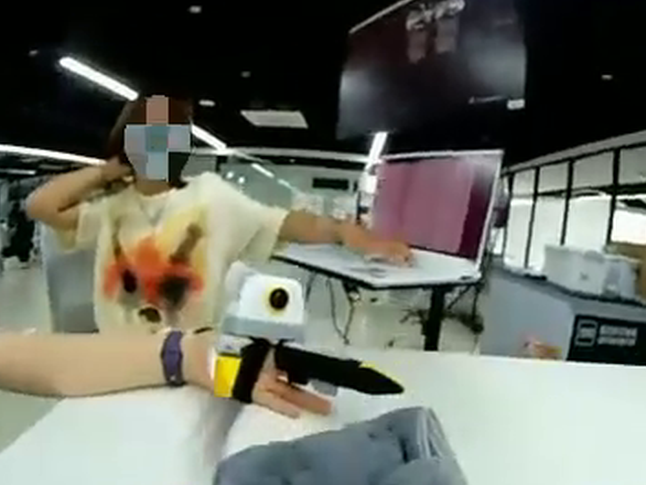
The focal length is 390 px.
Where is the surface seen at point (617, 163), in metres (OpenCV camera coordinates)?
(3.355, -1.154, 3.562)

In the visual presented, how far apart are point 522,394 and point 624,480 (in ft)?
0.724

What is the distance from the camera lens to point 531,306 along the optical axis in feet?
7.128

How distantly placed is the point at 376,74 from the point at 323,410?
78.7 cm

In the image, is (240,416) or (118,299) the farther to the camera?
(118,299)

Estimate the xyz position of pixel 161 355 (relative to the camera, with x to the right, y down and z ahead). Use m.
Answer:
(-0.192, 0.122, 0.413)

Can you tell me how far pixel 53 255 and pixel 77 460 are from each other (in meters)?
0.876

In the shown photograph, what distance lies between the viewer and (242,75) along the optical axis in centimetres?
411.4

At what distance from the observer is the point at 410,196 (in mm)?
865

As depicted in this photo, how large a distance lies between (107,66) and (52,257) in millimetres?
3701

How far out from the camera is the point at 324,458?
0.203 metres

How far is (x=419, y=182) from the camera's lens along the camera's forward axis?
85.0 cm

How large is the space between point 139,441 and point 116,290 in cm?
68.9

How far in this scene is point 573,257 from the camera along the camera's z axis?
75.06 inches

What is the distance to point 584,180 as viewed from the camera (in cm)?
427.3

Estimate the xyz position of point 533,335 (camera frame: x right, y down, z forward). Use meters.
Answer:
(1.306, 0.542, 2.104)

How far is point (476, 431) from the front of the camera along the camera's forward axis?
13.93 inches

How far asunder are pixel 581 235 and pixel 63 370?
17.450 ft

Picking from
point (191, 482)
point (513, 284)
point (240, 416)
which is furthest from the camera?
point (513, 284)

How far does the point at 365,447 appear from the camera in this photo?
218mm

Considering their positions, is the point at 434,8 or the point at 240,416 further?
the point at 434,8

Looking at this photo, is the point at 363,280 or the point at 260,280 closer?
the point at 260,280

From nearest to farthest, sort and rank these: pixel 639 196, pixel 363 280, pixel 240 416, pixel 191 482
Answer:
pixel 191 482 < pixel 240 416 < pixel 363 280 < pixel 639 196
